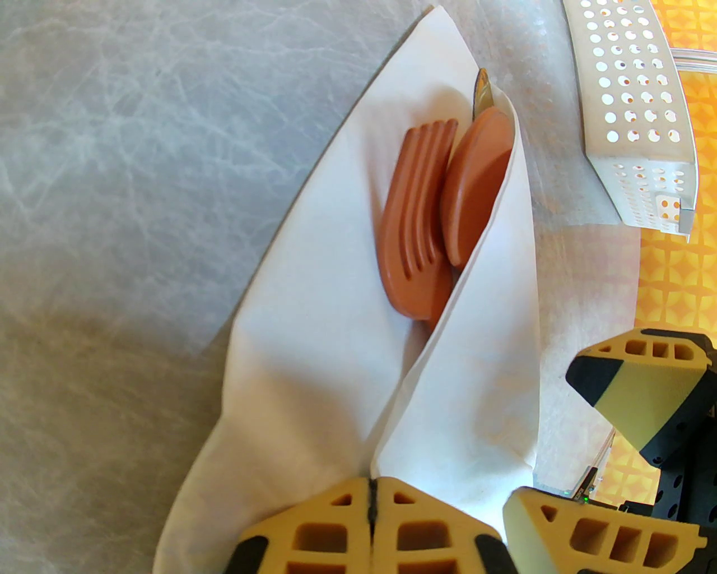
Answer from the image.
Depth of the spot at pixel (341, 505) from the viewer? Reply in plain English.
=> In camera coordinates, the spot at pixel (341, 505) has a depth of 75 millimetres.
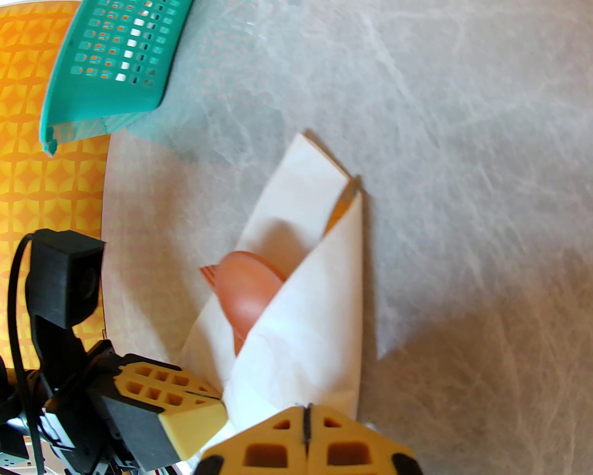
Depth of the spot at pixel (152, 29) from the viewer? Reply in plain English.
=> In camera coordinates, the spot at pixel (152, 29) has a depth of 175 millimetres.
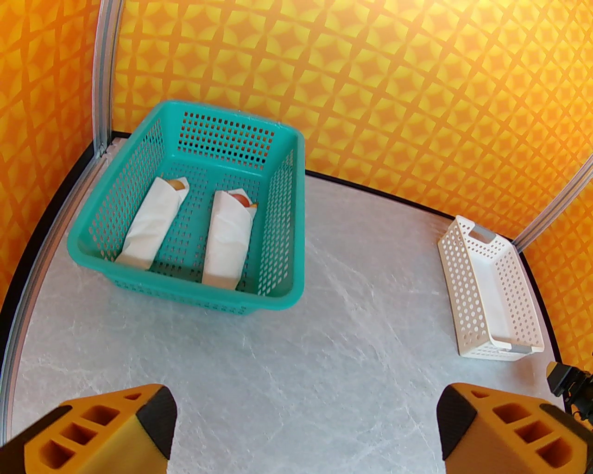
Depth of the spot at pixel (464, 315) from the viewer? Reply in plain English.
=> In camera coordinates, the spot at pixel (464, 315) has a depth of 485 millimetres.
